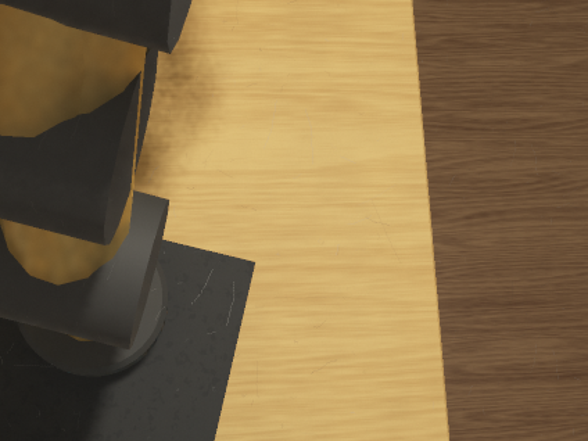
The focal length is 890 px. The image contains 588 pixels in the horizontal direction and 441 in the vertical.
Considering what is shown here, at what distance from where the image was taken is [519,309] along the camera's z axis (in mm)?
1422

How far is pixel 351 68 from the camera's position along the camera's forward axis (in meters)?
0.725

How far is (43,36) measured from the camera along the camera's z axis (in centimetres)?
27.7

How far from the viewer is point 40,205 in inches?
12.91

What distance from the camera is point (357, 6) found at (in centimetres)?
73.8

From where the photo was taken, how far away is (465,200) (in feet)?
4.760

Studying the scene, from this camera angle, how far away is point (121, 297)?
428 millimetres

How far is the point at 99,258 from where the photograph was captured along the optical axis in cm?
41.7
